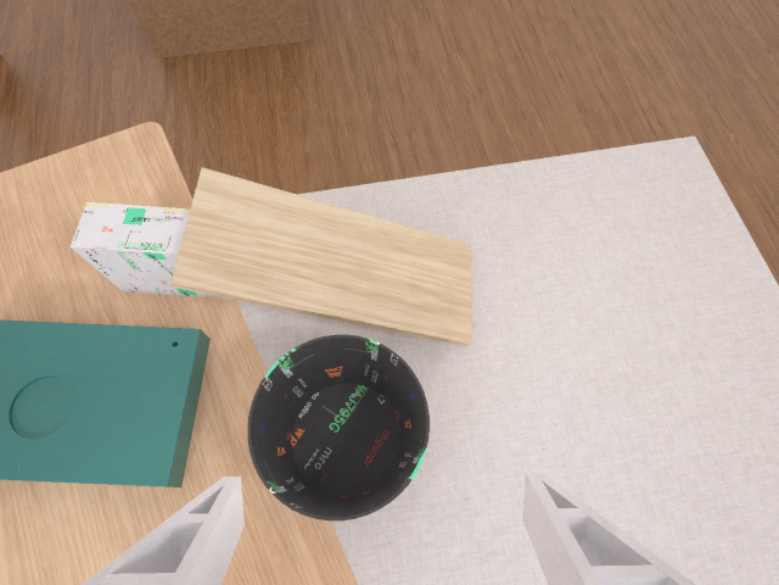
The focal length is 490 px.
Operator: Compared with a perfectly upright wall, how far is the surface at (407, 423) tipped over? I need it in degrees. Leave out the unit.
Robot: 14
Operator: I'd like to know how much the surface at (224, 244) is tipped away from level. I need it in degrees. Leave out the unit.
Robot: 22
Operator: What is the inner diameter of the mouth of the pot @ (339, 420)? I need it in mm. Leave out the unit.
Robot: 119
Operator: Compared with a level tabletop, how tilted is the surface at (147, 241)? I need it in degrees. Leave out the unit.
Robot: 0
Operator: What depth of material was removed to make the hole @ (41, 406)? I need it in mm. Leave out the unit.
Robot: 3
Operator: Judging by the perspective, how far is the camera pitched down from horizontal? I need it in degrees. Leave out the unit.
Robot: 66
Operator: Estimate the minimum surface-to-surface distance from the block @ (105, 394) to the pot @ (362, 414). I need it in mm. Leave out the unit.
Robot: 74
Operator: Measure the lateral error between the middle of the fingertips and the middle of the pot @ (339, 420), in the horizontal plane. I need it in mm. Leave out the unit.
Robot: 58
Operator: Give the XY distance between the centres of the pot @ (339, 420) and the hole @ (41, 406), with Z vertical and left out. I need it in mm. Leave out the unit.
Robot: 243
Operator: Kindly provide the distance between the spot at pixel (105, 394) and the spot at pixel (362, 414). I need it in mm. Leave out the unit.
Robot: 209
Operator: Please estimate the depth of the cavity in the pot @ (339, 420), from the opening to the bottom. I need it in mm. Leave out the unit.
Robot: 87
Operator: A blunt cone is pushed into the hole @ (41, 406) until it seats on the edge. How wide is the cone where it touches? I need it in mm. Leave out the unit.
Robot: 49
